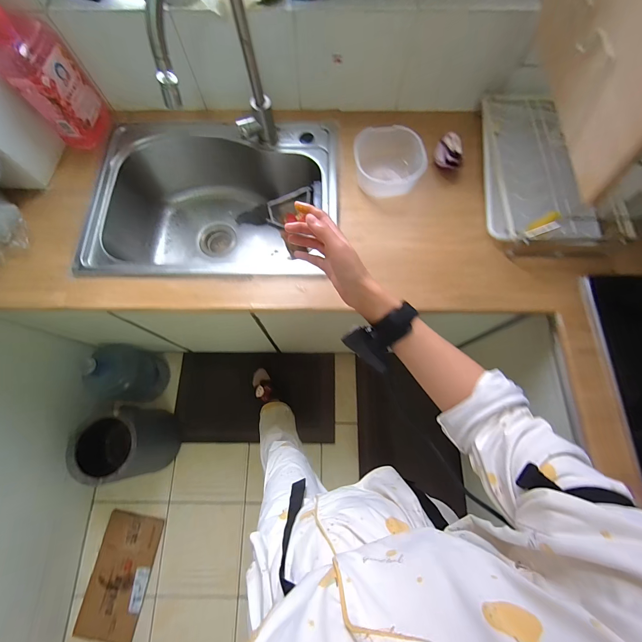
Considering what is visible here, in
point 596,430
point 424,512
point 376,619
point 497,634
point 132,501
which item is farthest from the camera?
point 132,501

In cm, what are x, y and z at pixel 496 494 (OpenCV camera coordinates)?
(16.9, 16.7, 28.7)

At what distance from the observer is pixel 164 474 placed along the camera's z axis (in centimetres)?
116.3

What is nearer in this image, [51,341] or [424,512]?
[424,512]

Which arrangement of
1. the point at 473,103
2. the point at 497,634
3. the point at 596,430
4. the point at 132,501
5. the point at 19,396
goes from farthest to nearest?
the point at 132,501, the point at 19,396, the point at 473,103, the point at 596,430, the point at 497,634

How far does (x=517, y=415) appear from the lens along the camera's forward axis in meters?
0.311

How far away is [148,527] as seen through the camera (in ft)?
3.715

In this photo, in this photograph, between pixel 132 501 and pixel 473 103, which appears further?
pixel 132 501

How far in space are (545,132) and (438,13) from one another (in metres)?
0.339

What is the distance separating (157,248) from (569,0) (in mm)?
991

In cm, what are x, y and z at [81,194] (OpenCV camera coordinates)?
(-59.1, -31.3, 73.5)

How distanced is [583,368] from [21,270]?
1.183 m

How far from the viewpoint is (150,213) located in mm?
858

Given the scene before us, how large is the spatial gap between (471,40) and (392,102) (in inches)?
7.47

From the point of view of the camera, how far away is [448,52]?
0.662m

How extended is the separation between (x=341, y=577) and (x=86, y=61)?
1079 millimetres

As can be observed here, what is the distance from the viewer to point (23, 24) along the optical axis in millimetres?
579

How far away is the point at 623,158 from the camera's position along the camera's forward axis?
0.381 metres

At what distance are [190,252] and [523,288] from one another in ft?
2.850

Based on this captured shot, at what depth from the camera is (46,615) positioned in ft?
3.182

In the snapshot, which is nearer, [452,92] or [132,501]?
[452,92]

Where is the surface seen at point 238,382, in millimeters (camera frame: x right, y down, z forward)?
(-351, 262, 1261)

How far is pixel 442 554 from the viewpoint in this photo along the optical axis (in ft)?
0.820
